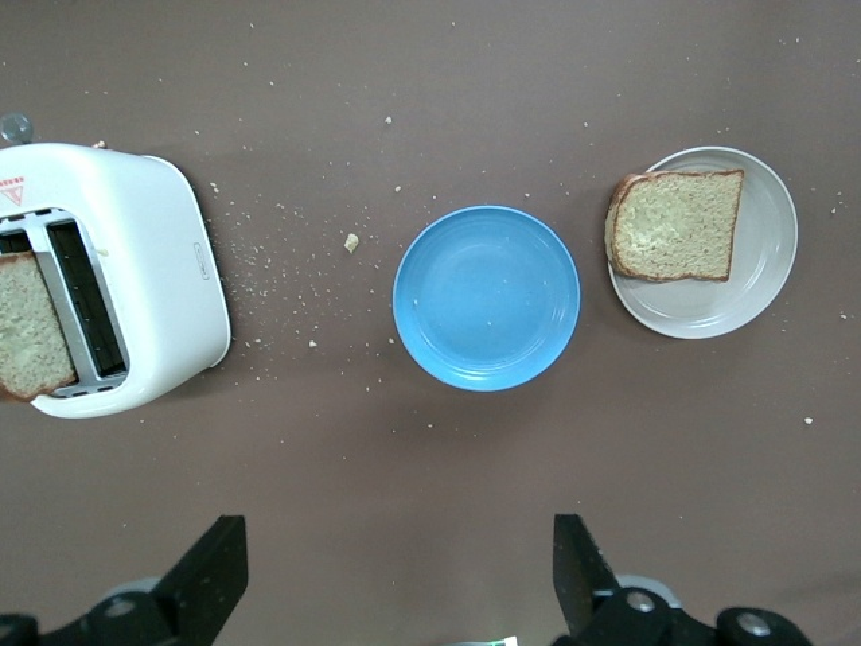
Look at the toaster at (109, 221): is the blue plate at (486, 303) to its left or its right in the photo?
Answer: right
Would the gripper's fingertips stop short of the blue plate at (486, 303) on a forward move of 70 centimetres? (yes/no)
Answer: no
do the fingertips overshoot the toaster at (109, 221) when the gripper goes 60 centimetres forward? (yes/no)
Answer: yes
